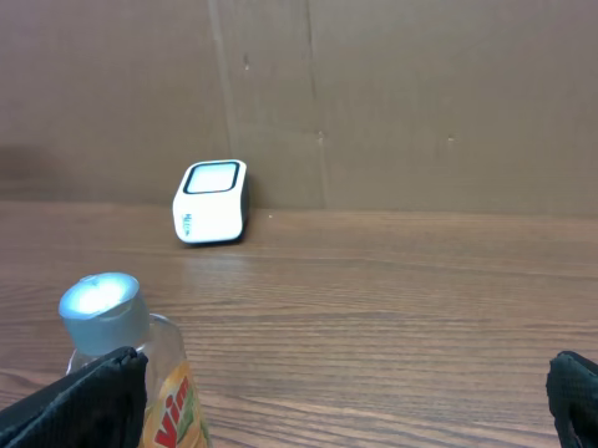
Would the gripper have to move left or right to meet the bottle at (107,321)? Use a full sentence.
Aligning the TCP with the bottle at (107,321) requires a shift to the left.
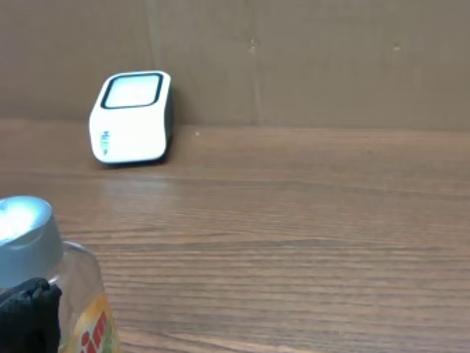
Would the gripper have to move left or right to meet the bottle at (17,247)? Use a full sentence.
Aligning the TCP with the bottle at (17,247) requires a shift to the left.
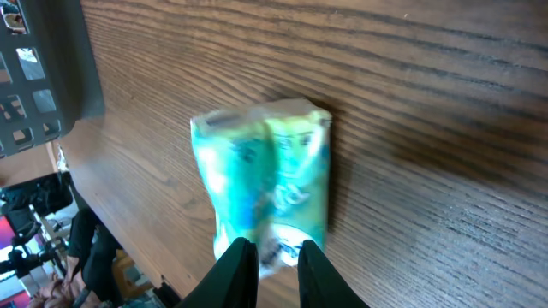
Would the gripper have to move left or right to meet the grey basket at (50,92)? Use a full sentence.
Aligning the TCP with the grey basket at (50,92) requires a shift to the left.
